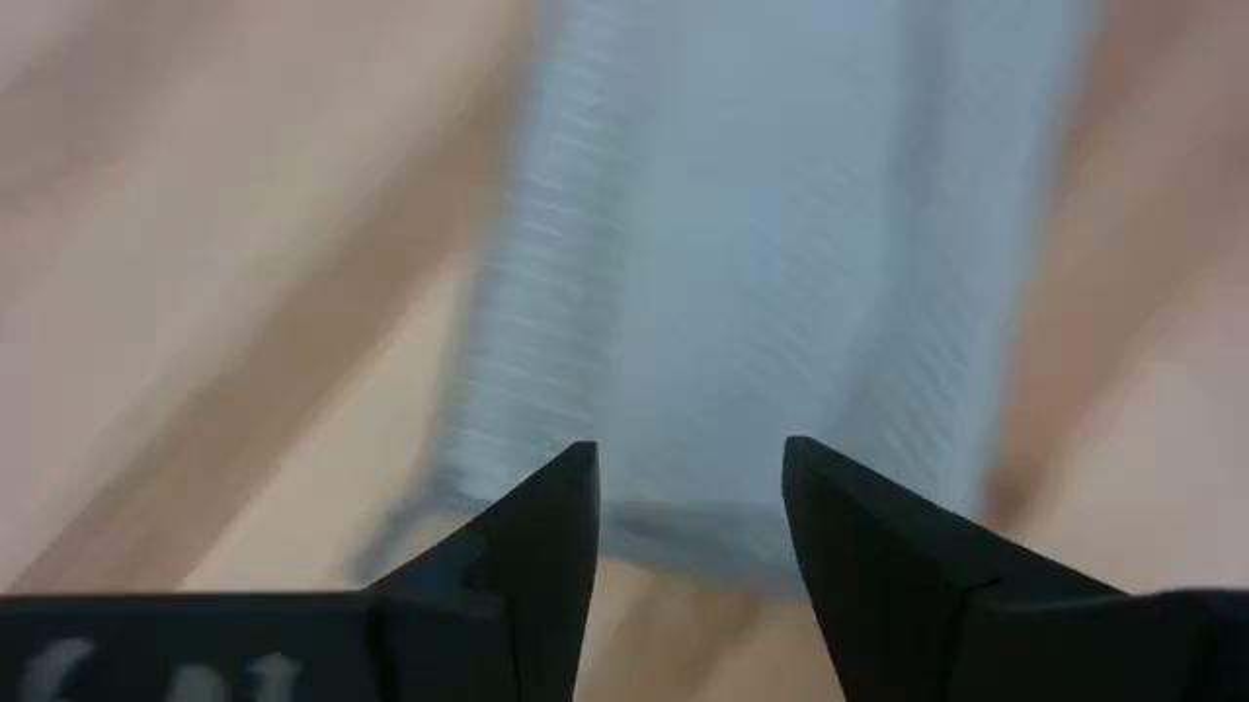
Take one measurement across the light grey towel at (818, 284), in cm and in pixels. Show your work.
Actual span ≈ 14.9 cm
Opposite edges: (507, 212), (1007, 328)
Span in the image = √((1007 - 507)² + (328 - 212)²) = 513 px
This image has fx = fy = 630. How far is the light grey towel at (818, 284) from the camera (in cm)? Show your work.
Distance = focal length × actual span / span in the image = 630 × 14.9 / 513 = 18.3 cm
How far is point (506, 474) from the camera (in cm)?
17.6
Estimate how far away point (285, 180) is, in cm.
17.9
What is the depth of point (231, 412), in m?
0.175
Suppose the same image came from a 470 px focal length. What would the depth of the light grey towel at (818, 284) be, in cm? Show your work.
Distance = focal length × actual span / span in the image = 470 × 14.9 / 513 = 13.7 cm
